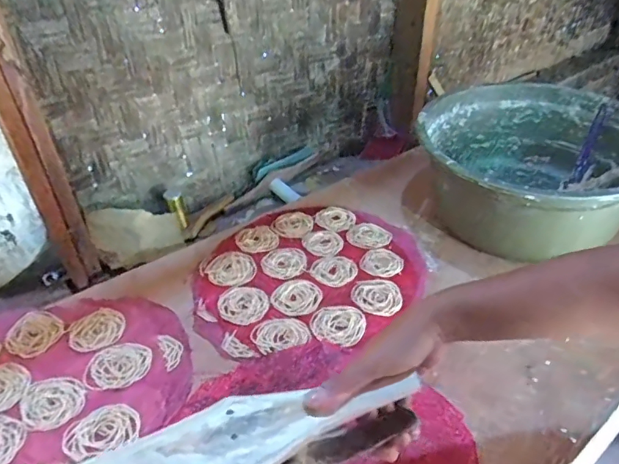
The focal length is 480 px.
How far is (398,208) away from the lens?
919mm

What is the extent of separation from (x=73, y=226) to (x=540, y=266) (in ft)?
2.451

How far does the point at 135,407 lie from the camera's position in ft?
1.982

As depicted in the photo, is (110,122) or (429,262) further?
(110,122)

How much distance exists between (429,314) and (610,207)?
450mm

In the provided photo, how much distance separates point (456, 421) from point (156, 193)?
718mm

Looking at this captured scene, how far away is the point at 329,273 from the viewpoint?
2.539 ft

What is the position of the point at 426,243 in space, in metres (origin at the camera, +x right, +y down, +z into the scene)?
(0.210, 0.021, 0.849)

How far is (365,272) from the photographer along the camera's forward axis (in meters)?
0.769

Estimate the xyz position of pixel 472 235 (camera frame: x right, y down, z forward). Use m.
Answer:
(0.276, 0.007, 0.799)

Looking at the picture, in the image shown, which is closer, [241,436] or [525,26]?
[241,436]

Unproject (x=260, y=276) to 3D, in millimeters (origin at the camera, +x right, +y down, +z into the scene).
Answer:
(-77, 71, 780)

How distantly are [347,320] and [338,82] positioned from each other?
676mm

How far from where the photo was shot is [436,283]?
2.468 ft

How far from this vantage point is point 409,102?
4.163 feet

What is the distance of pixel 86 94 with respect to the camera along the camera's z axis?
33.39 inches

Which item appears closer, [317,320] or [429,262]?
[317,320]

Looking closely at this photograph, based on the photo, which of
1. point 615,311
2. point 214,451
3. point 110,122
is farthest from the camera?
point 110,122

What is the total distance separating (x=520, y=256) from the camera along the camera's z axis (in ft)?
2.562

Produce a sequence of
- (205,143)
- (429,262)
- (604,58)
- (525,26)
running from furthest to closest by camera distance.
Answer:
(604,58) → (525,26) → (205,143) → (429,262)

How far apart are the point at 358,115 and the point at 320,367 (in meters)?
0.782

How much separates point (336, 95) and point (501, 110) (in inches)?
15.89

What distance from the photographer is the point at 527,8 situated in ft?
4.362
